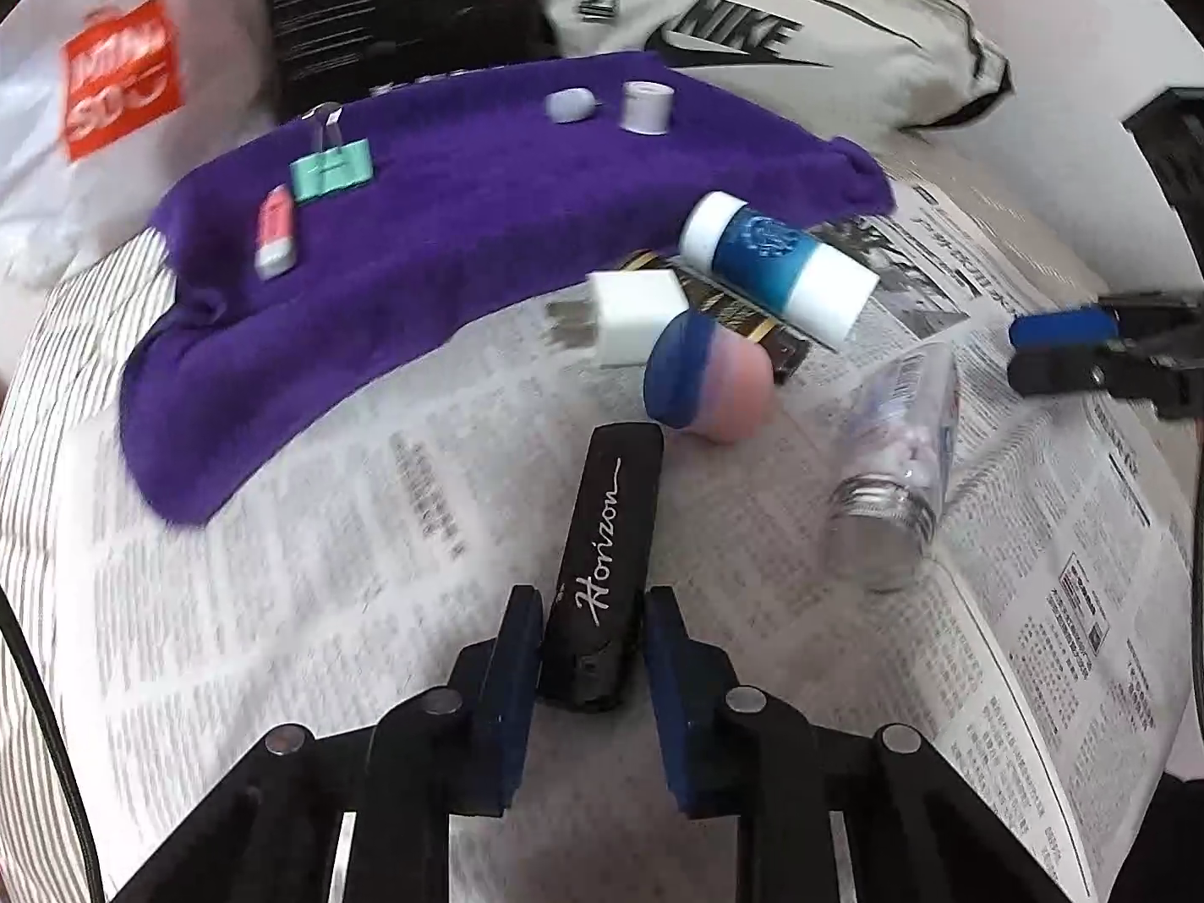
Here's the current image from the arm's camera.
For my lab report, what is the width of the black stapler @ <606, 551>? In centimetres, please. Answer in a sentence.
Side to side, the width of the black stapler @ <606, 551> is about 2.1 centimetres.
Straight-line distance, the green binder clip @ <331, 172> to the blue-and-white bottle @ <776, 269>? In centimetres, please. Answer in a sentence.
The segment joining the green binder clip @ <331, 172> and the blue-and-white bottle @ <776, 269> has a length of 23.4 centimetres.
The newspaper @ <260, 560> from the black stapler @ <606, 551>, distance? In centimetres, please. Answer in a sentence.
The real-world distance between the newspaper @ <260, 560> and the black stapler @ <606, 551> is approximately 10.3 centimetres.
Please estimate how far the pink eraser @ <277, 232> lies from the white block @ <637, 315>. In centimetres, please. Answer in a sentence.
The vector from the pink eraser @ <277, 232> to the white block @ <637, 315> has a length of 17.7 centimetres.
